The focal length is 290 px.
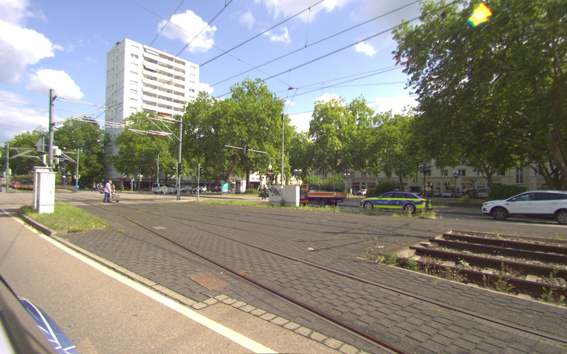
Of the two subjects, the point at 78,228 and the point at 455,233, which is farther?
the point at 455,233

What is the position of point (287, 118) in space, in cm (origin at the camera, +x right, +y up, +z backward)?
(188, 1204, -6349)

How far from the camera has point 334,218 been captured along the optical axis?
14.0 m

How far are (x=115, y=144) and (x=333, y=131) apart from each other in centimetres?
5820

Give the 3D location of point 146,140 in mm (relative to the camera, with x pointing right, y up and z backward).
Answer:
(-34693, 9088, -77108)

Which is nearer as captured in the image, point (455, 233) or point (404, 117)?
point (455, 233)

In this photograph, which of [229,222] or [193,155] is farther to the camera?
[193,155]

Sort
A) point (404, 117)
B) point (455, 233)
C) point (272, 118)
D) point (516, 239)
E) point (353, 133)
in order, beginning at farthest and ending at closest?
point (353, 133)
point (404, 117)
point (272, 118)
point (455, 233)
point (516, 239)

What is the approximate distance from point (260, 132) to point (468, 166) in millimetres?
42498

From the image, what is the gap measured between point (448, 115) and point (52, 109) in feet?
102

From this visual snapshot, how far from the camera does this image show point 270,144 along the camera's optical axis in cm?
6074

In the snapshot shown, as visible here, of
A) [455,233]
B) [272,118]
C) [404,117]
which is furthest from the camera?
[404,117]

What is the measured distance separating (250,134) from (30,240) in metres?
43.4

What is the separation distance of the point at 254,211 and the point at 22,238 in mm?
10826

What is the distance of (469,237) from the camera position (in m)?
9.80

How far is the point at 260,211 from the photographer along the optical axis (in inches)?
682

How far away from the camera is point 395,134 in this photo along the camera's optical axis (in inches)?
2132

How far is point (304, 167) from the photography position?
73.7m

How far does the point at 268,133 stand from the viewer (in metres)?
53.7

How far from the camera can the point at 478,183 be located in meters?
69.2

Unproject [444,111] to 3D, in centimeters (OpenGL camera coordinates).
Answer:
(1390, 528, -2478)

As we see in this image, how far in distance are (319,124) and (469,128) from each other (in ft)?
157

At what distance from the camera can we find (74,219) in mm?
11029
